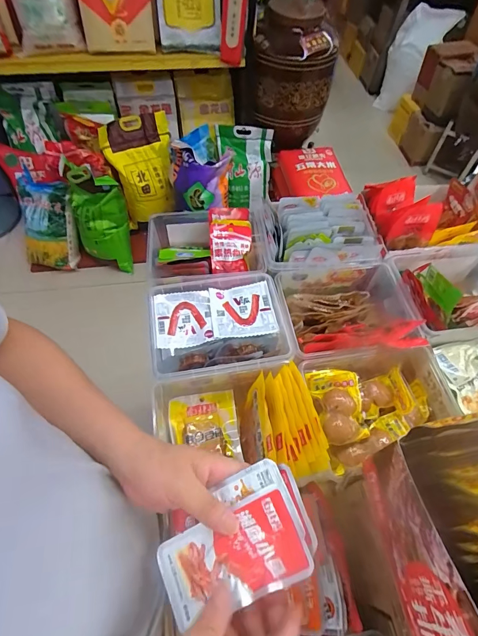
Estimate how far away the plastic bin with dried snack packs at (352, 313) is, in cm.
57.6
